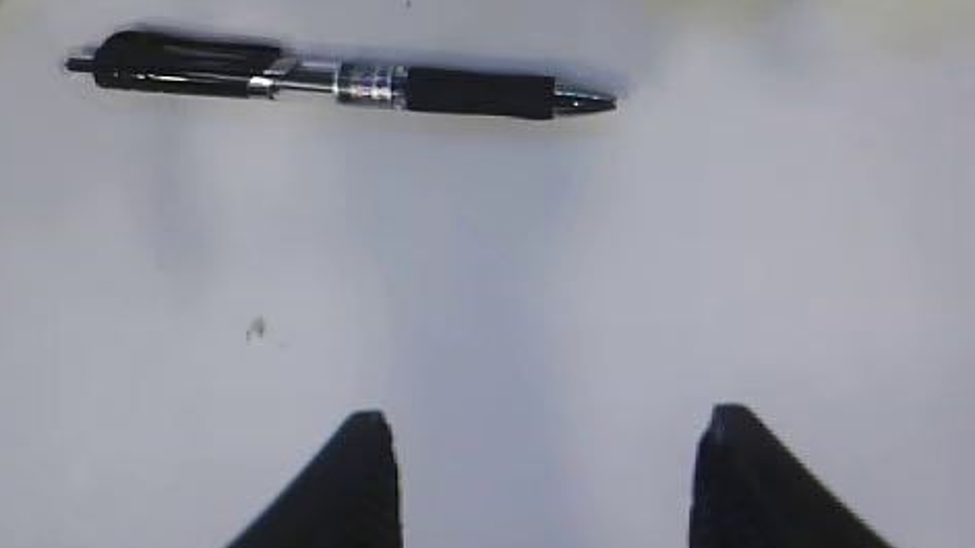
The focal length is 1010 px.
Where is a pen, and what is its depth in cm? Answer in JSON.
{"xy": [137, 58], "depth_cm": 26.8}
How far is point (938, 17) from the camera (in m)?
0.25
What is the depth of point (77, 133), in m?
0.28
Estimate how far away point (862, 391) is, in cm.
27.4
